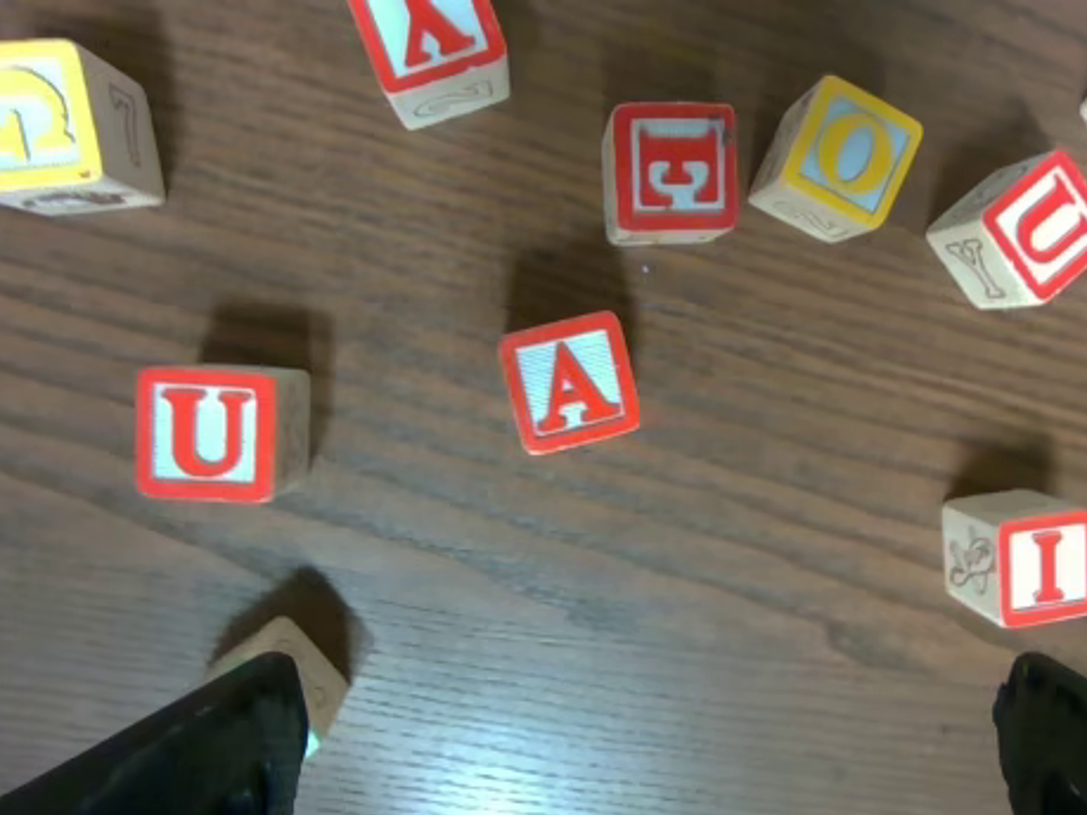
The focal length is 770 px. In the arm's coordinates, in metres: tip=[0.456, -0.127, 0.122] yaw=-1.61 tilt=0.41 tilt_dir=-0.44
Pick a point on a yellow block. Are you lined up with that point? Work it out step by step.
Yellow block: pixel (5, 84)
Spot straight below the gripper: (567, 508)
Error right in the image ~ -0.122 m
Error up in the image ~ 0.099 m
Image right, in the arm's axes = (cos(yaw), sin(yaw)) = (cos(-1.61), sin(-1.61)) = (-0.039, -0.999)
Image up, in the arm's axes = (-sin(yaw), cos(yaw)) = (0.999, -0.039)
Move = error right * image right + error up * image up = -0.122 * (-0.039, -0.999) + 0.099 * (0.999, -0.039) = (0.104, 0.118) m
Goal = tip + move = (0.456, -0.127) + (0.104, 0.118) = (0.560, -0.009) m
Length of the move = sqrt(0.104**2 + 0.118**2) = 0.157 m
Lined up (within 0.02 m)? 0.157 >= 0.02, so no
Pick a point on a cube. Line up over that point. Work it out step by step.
Cube: pixel (1021, 536)
Spot straight below the gripper: (567, 508)
Error right in the image ~ 0.119 m
Error up in the image ~ -0.003 m
Image right, in the arm's axes = (cos(yaw), sin(yaw)) = (cos(-1.61), sin(-1.61)) = (-0.039, -0.999)
Image up, in the arm's axes = (-sin(yaw), cos(yaw)) = (0.999, -0.039)
Move = error right * image right + error up * image up = 0.119 * (-0.039, -0.999) + (-0.003) * (0.999, -0.039) = (-0.008, -0.119) m
Goal = tip + move = (0.456, -0.127) + (-0.008, -0.119) = (0.448, -0.246) m
Length of the move = sqrt((-0.008)**2 + (-0.119)**2) = 0.119 m
Lined up already (within 0.02 m)? 0.119 >= 0.02, so no
